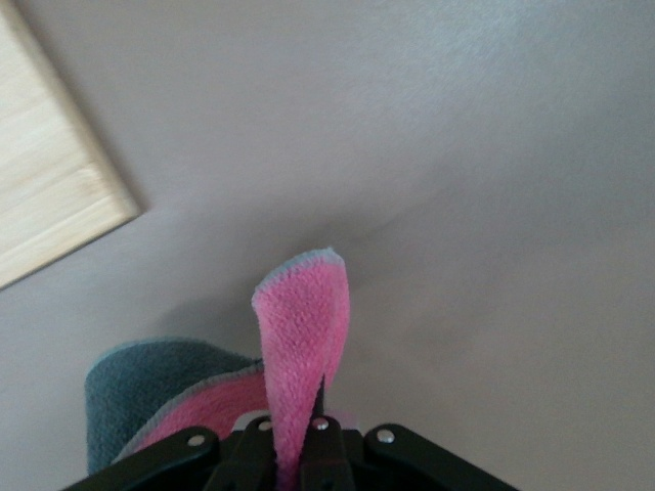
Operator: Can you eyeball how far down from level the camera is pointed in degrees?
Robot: about 76 deg
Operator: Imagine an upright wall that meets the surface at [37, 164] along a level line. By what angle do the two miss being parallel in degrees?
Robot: about 89 deg
